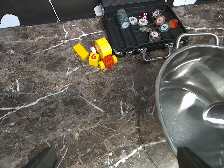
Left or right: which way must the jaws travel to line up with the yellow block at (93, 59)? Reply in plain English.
The side of the gripper that the yellow block at (93, 59) is on is the left.
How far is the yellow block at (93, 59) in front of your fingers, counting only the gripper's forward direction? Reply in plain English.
The axial distance from the jaws to the yellow block at (93, 59) is 329 mm.
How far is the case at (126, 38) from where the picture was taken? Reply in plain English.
Looking through the camera, the case at (126, 38) is about 475 mm away.
